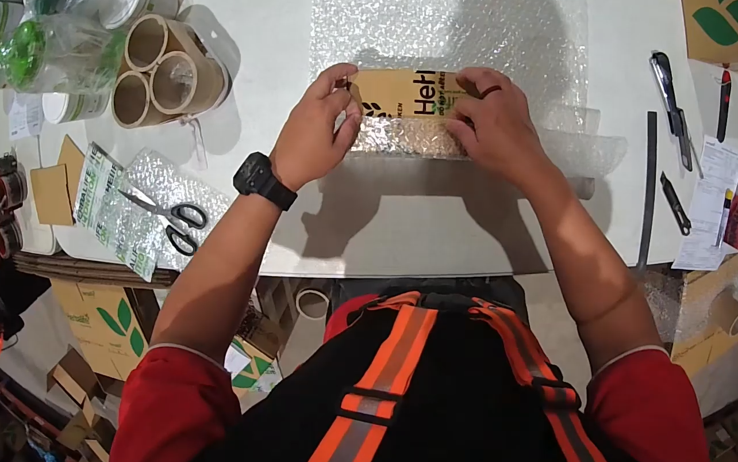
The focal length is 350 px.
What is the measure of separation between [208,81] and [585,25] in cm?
59.9

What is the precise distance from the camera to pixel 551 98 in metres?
0.467

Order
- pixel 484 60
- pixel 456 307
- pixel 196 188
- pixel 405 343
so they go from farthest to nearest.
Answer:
1. pixel 196 188
2. pixel 484 60
3. pixel 456 307
4. pixel 405 343

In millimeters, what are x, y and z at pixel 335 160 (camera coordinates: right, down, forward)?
(-36, -73, 367)

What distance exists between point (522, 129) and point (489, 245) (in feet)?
0.847

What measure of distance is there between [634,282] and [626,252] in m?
0.343

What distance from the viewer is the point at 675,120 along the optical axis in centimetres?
44.2

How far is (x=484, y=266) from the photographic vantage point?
56.5 cm

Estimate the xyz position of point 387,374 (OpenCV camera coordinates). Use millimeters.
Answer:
(14, 117, 271)

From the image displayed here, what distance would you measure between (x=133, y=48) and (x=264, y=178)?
1.086 ft

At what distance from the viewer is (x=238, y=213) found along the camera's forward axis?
13.61 inches

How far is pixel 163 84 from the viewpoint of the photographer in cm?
41.8

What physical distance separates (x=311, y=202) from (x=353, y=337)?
0.237m

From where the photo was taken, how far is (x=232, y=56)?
0.485 metres

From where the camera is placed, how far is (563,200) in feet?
1.018

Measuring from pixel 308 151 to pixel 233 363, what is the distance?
0.641m

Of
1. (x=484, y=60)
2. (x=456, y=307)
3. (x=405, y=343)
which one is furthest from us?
(x=484, y=60)

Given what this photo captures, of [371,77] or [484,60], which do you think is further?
[484,60]

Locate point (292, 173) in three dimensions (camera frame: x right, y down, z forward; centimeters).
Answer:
(-7.8, -5.8, 35.3)

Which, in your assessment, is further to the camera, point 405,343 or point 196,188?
point 196,188

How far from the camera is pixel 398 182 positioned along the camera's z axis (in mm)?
530

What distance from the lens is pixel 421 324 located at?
0.334m

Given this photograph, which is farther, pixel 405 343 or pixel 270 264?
pixel 270 264
